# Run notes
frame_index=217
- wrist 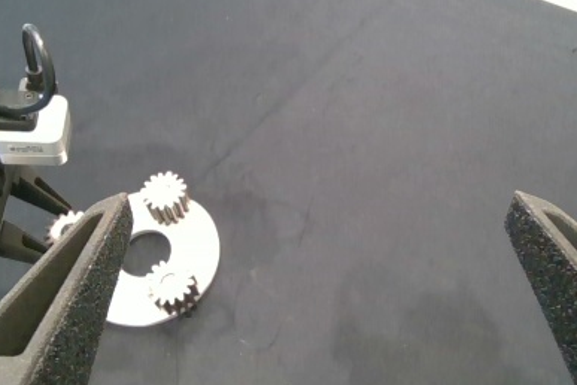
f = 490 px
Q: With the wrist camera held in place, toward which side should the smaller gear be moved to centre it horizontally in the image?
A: Right.
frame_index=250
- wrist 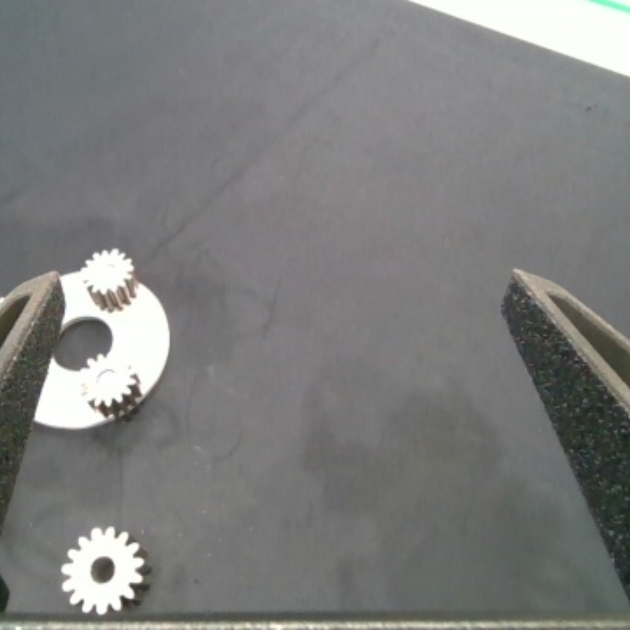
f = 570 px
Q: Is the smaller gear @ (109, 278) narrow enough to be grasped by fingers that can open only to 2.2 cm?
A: No.
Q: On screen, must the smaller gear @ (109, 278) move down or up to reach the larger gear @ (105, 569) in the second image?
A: Down.
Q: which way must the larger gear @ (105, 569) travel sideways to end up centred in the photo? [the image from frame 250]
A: Right.
